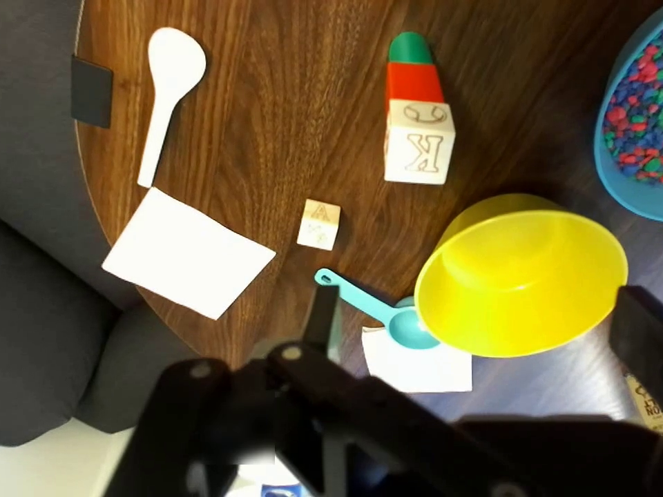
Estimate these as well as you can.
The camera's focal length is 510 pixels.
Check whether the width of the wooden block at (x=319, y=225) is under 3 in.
yes
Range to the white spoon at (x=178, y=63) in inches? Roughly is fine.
about 14 in
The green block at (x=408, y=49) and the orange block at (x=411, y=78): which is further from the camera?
the green block
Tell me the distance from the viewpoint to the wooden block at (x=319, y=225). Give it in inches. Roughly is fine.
about 17 in
